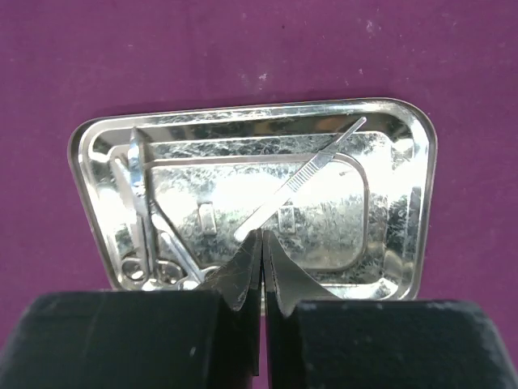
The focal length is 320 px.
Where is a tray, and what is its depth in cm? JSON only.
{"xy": [351, 227], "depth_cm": 22.6}
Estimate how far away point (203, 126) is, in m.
0.213
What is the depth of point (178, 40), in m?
0.196
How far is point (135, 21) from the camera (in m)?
0.195
